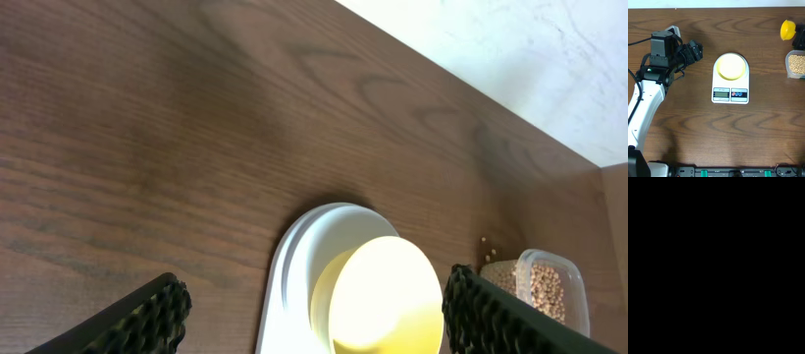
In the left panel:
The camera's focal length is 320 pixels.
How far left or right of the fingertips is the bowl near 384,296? 0.061m to the right
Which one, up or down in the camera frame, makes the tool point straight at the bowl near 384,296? down
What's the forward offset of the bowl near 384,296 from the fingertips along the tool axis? 0.135m
